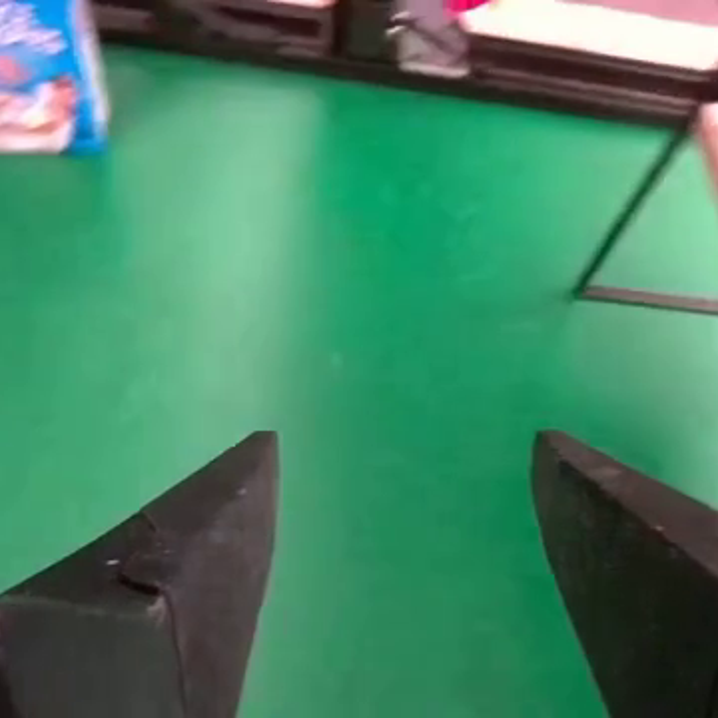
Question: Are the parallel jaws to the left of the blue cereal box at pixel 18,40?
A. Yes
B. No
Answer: B

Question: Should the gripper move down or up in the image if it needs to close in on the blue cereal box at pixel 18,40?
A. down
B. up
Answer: B

